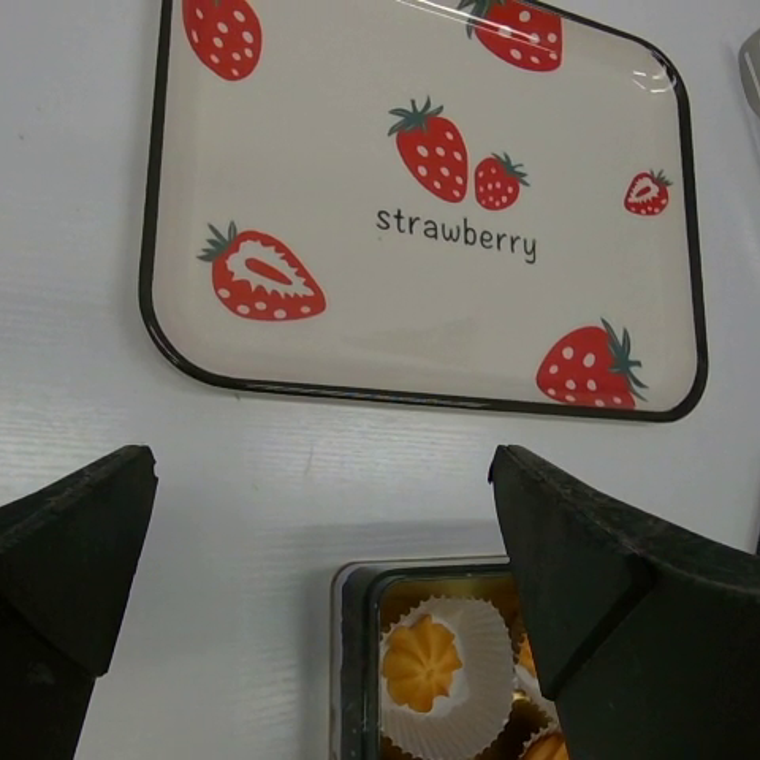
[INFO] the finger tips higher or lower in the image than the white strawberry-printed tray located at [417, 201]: Lower.
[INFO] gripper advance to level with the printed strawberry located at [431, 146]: 25.8 cm.
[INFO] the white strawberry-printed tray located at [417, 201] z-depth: 35.4 cm.
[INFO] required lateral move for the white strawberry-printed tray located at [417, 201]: Right.
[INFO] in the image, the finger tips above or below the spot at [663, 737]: Above.
